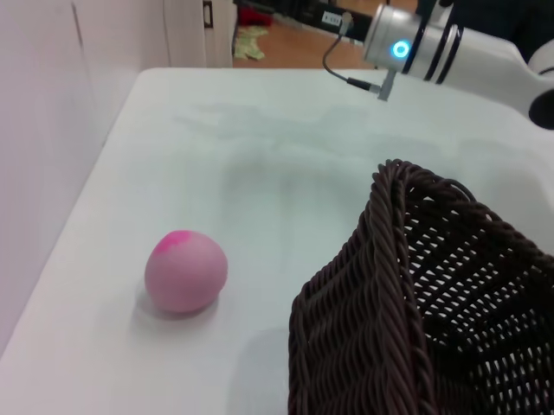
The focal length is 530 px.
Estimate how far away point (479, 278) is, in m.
0.37
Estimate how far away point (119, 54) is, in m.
0.65
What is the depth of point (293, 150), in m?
0.64
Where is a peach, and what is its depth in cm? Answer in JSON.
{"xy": [183, 271], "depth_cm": 39.7}
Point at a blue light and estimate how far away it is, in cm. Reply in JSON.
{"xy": [401, 49], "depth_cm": 47.7}
